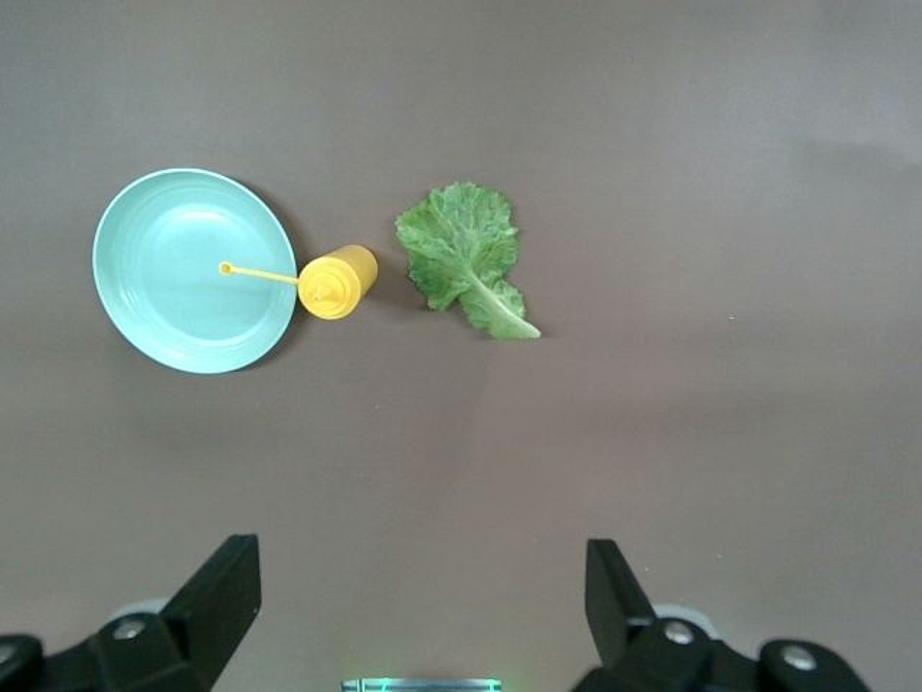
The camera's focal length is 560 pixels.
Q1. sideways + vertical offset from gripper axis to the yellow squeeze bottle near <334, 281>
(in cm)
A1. Left 8.3 centimetres / up 7.9 centimetres

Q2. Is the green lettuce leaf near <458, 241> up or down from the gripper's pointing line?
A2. Up

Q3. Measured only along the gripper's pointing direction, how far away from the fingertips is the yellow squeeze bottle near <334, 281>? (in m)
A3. 0.262 metres

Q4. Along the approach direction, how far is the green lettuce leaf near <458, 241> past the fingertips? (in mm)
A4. 389 millimetres

